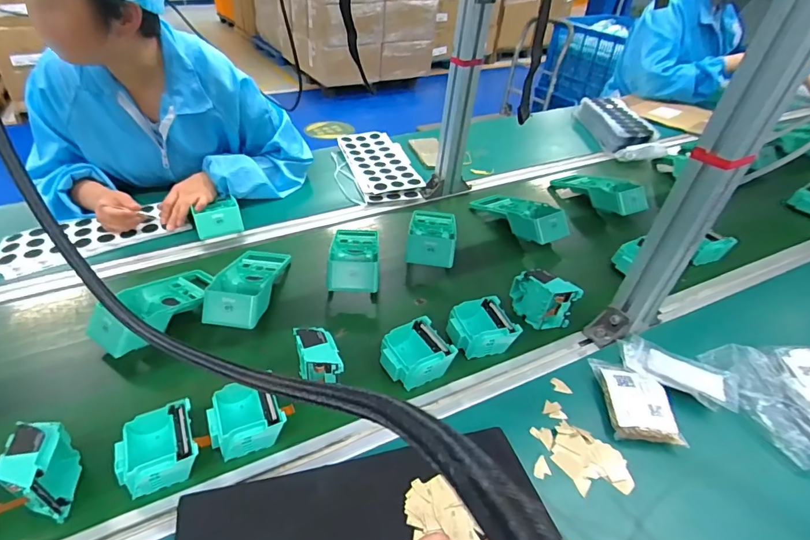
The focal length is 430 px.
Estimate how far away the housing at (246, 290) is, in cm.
66.1
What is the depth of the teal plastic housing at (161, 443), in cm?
45.7
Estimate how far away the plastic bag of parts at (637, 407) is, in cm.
50.9
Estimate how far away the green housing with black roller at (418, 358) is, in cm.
56.1
